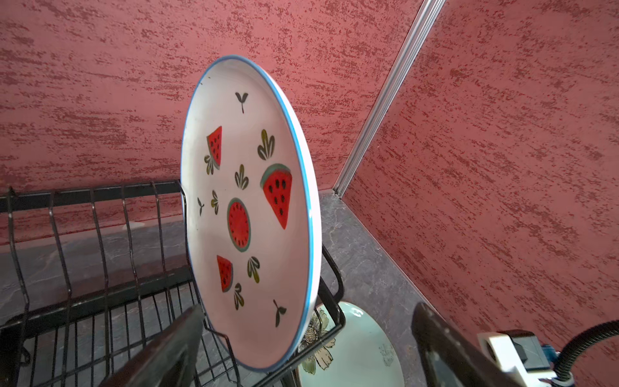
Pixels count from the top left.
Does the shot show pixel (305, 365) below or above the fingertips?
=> Below.
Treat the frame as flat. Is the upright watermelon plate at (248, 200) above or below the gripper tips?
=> Above.
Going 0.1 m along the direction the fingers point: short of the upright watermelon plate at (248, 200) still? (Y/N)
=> N.
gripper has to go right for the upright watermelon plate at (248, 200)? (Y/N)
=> N.
